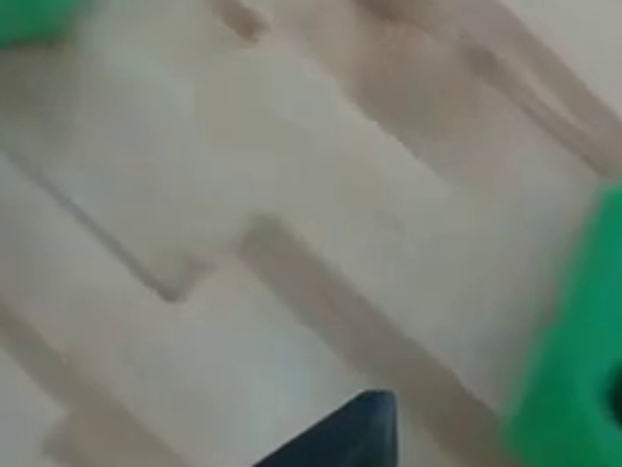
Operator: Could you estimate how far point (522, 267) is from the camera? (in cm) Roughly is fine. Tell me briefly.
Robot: The z-distance from the camera to point (522, 267) is 27 cm.
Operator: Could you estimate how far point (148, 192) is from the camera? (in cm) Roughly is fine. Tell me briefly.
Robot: The z-distance from the camera to point (148, 192) is 29 cm.
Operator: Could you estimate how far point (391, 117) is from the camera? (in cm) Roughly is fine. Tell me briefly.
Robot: The z-distance from the camera to point (391, 117) is 28 cm.
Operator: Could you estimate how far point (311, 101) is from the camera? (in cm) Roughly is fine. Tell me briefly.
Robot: The z-distance from the camera to point (311, 101) is 29 cm.
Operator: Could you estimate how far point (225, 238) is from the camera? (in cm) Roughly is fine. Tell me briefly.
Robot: The z-distance from the camera to point (225, 238) is 28 cm.
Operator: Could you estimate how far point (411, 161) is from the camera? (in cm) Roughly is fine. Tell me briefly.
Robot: The z-distance from the camera to point (411, 161) is 28 cm.
